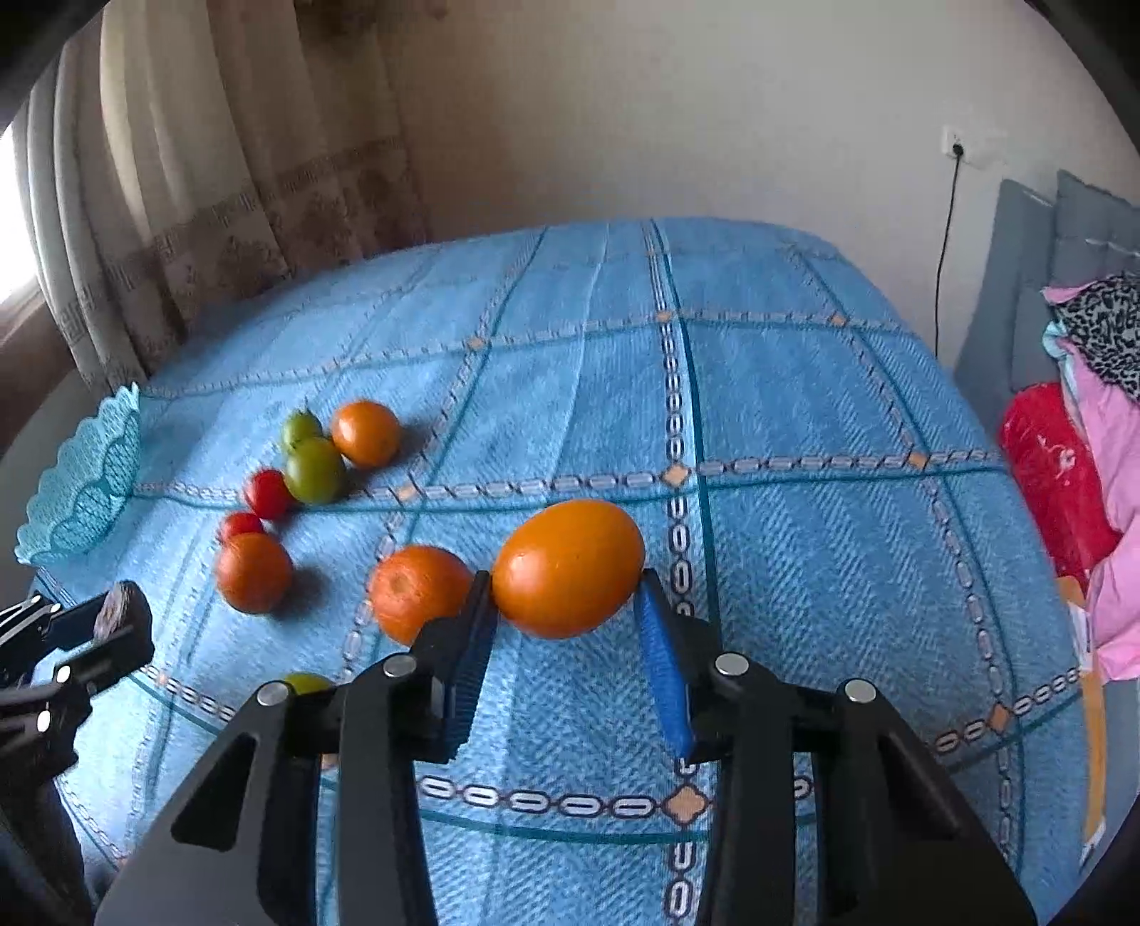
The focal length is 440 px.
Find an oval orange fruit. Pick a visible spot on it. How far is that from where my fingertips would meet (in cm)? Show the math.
Where the fingertips would meet: pixel (570, 592), depth ≈ 12.9 cm
Oval orange fruit: pixel (571, 564), depth ≈ 10.9 cm
Forward = object depth - fingertip depth = 10.9 - 12.9 = -2.0 cm
Right of the fingertips ≈ 0.0 cm
Down from the fingertips ≈ -1.3 cm
Straight-line distance = sqrt(forward^2 + right^2 + down^2) = sqrt((-2.0)^2 + 0.0^2 + (-1.3)^2) = 2.4 cm
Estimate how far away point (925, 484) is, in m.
0.153
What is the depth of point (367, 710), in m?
0.064
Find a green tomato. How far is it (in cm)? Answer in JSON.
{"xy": [314, 467], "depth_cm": 19.3}
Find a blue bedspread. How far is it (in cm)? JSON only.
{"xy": [722, 380], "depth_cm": 22.0}
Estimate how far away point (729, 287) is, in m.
0.285
